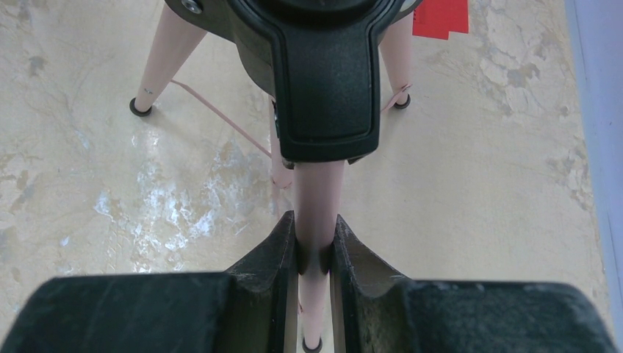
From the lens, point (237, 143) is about 34.2 centimeters away.
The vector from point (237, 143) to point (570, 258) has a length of 41.0 centimeters.
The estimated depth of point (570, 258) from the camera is 37.5 centimeters.
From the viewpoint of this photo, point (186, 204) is 32.6 centimeters away.
